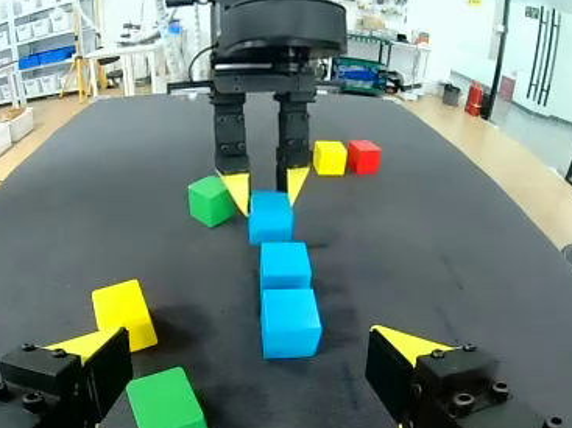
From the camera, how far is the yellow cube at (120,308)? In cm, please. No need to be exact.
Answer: 17 centimetres, roughly.
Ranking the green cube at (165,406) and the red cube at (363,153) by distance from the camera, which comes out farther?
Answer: That would be the red cube.
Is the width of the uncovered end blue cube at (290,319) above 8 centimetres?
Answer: No
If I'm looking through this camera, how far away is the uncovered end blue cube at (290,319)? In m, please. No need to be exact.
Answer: Looks like 0.17 metres.
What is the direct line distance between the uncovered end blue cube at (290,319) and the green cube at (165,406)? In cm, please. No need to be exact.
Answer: Estimated: 8 centimetres.
